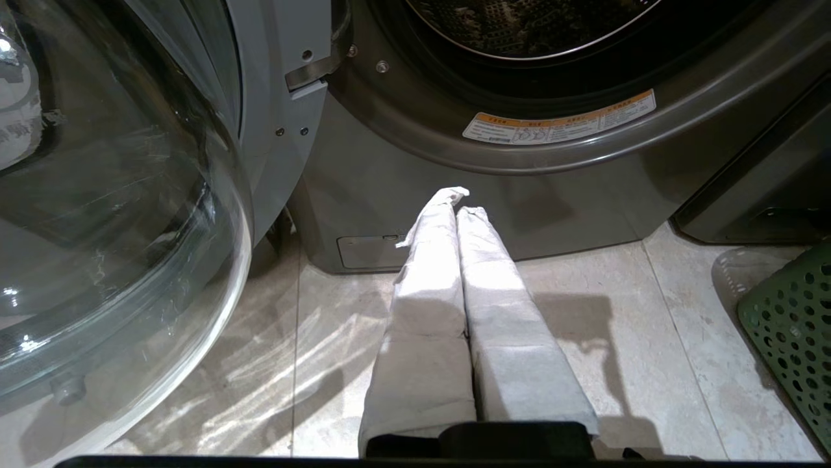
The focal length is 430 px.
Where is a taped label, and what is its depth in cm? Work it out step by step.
Location: (491, 129)
Endpoints: (463, 134), (654, 109)
Apparent size = sqrt((654 - 463)**2 + (134 - 109)**2) = 193 px
Physical size ~ 24.1 cm
Distance = focal length * physical size / apparent size = 430 * 24.1 / 193 = 53.7 cm
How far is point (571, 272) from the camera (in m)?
0.789
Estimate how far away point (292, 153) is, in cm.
35.1
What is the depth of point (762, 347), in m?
0.696
